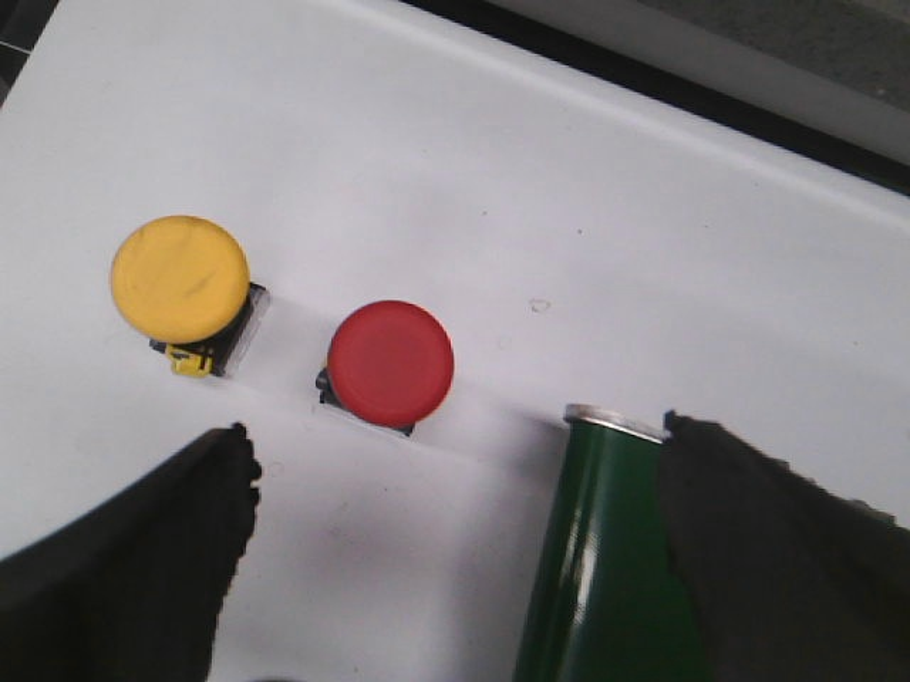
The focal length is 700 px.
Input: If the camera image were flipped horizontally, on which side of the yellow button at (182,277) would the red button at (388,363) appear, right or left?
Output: left
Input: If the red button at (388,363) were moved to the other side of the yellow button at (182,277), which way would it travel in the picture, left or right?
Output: left
